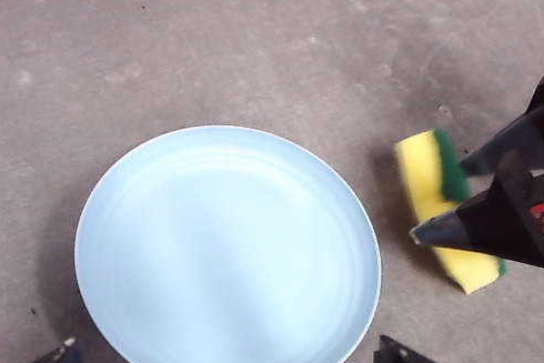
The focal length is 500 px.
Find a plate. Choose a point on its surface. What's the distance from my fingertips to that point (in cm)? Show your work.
Where the fingertips would meet: at (229, 354), depth ≈ 13.3 cm
Plate: at (227, 264), depth ≈ 35.0 cm
Forward = object depth - fingertip depth = 35.0 - 13.3 = 21.7 cm
Right of the fingertips ≈ -0.2 cm
Down from the fingertips ≈ -1.9 cm
Straight-line distance = sqrt(forward^2 + right^2 + down^2) = sqrt(21.7^2 + (-0.2)^2 + (-1.9)^2) = 21.8 cm
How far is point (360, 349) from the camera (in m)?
0.34
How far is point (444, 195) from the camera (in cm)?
35.9
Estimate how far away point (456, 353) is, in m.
0.35
